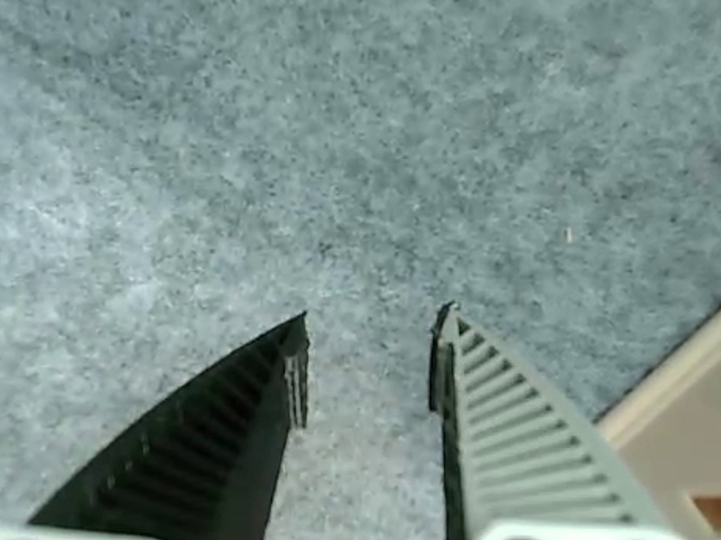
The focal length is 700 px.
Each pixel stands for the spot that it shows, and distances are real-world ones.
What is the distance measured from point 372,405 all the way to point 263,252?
0.040m

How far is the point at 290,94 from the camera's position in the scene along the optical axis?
126mm

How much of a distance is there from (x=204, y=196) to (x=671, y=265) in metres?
0.092

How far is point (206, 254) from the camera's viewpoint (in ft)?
0.446

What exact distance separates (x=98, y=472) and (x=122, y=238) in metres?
0.059

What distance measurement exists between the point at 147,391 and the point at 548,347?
0.272 feet

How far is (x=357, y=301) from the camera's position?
14.0 centimetres

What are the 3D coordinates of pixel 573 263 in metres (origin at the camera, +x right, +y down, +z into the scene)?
(0.042, -0.001, 0.140)

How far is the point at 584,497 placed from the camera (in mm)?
87

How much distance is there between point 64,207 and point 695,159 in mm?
119

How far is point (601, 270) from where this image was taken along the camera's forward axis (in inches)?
5.53

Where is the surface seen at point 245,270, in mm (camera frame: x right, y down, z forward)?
(-23, 0, 137)

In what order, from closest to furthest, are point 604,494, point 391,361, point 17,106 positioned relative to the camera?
point 604,494 → point 17,106 → point 391,361

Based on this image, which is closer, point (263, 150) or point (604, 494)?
point (604, 494)

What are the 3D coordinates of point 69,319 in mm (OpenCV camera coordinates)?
(-58, 10, 139)

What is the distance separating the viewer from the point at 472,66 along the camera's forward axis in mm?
126

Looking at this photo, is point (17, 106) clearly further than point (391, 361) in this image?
No

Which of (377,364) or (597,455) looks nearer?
(597,455)

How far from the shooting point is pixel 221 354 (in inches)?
5.64

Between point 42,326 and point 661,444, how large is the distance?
0.422 ft

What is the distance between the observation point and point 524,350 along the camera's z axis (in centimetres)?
14.6

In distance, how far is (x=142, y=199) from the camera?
13.2cm

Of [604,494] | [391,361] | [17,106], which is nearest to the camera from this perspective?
[604,494]
